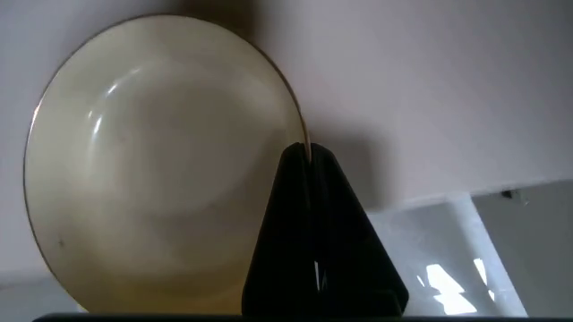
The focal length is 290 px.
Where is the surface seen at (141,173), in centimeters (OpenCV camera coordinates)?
(-8.4, 0.7, 17.0)

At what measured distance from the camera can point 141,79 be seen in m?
0.162

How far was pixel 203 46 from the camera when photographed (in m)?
0.150

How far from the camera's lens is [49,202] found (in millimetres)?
155

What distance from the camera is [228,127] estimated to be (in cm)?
16.3

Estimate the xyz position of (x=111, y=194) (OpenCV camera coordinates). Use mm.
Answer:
(-101, 19, 169)

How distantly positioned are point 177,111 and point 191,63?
1.08 inches

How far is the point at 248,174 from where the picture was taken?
0.165 metres

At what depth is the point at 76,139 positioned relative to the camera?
0.164 m

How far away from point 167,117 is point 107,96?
35 mm

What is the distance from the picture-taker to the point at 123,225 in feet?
0.552

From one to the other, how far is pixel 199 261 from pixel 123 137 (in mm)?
84

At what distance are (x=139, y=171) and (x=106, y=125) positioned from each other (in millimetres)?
32

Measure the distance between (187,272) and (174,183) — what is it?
5.1cm

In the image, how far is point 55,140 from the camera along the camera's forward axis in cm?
15.8

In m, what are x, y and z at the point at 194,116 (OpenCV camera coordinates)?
(-0.051, -0.025, 0.165)

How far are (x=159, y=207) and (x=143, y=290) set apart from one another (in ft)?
0.148

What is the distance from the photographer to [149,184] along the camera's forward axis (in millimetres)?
171
